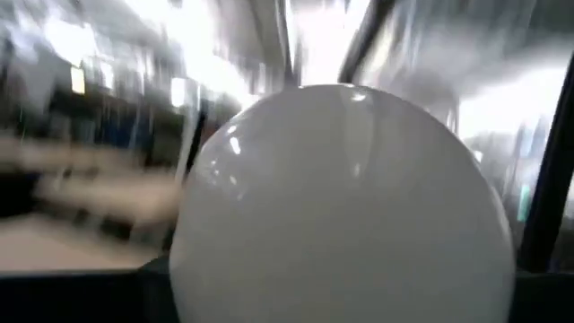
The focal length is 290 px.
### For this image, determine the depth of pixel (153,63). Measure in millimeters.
3354 millimeters

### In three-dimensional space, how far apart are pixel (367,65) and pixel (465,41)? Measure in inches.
30.2 inches

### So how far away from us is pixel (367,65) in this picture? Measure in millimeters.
2597 millimeters

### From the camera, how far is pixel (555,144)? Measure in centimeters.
54.3 centimeters

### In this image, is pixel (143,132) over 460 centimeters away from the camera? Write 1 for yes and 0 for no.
0

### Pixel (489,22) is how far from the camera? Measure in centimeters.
219.5 centimeters

